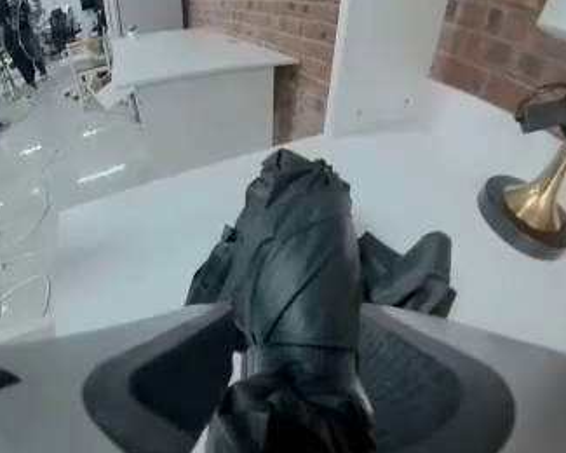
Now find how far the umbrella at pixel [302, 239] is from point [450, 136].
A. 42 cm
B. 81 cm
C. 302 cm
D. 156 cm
A
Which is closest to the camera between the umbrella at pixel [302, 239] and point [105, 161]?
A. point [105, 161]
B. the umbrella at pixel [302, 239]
B
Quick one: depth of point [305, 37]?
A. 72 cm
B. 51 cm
A
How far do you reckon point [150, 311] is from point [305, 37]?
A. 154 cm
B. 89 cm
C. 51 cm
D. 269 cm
B
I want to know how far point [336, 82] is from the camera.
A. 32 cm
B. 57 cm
A
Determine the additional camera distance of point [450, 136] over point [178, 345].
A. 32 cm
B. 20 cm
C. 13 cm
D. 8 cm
A
